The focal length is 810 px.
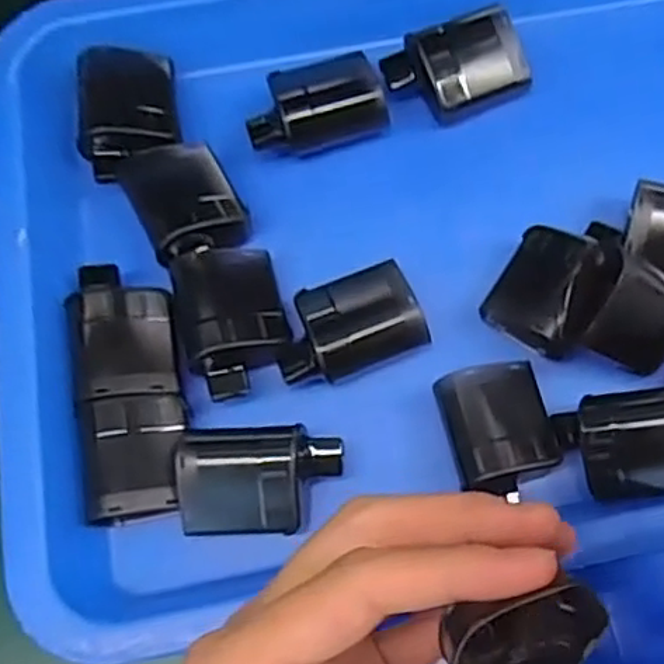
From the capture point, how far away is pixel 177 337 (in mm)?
317

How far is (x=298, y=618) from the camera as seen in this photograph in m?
0.182

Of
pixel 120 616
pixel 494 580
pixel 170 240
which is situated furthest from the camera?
pixel 170 240

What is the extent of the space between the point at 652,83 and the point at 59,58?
0.815 ft

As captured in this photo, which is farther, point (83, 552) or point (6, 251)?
point (6, 251)

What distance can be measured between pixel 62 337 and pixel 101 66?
11.5 cm

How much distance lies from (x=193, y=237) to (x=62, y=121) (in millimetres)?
80

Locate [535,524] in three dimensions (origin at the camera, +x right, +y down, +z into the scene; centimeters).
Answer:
(5.1, 4.9, 19.5)

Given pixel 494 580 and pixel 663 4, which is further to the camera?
pixel 663 4

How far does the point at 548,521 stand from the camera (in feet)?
0.647

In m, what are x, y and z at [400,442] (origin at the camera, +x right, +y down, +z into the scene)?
(0.028, 0.044, 0.309)

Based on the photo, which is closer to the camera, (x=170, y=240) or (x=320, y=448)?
(x=320, y=448)

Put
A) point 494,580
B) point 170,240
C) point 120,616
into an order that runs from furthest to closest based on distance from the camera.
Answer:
point 170,240 > point 120,616 > point 494,580

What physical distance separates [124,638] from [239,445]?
0.237 feet

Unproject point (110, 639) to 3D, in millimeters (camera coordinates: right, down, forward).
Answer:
(-69, 100, 270)

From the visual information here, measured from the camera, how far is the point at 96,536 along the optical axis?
0.300 m

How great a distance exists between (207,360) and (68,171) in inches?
4.24

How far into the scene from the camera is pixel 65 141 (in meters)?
0.361

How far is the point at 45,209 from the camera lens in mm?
340

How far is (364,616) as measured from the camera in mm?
179

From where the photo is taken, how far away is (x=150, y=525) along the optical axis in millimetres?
316

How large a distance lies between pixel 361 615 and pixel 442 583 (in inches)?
0.77

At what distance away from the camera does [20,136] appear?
34.5cm
